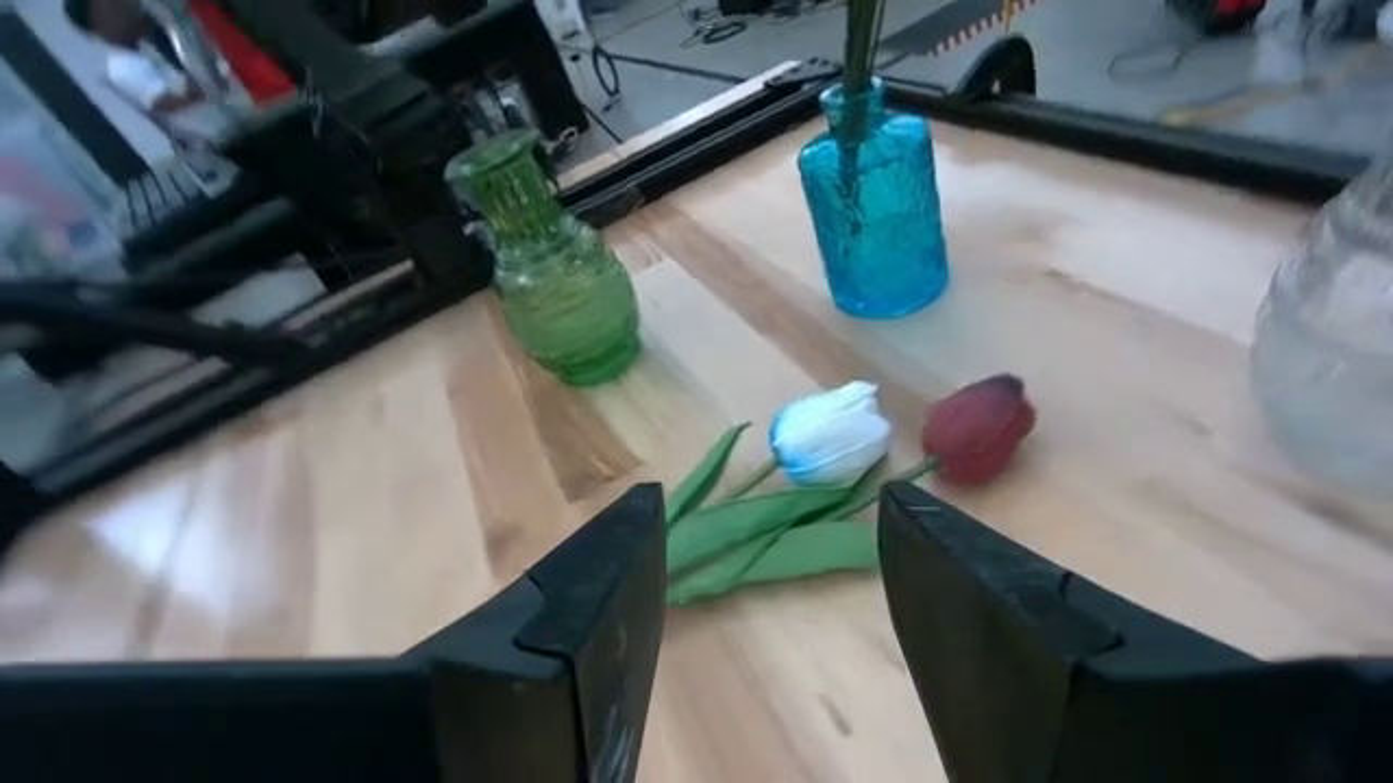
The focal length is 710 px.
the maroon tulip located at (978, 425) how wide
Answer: About 4.1 centimeters
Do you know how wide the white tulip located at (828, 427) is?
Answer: About 4.6 centimeters
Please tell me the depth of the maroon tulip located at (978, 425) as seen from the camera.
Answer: About 25.5 centimeters
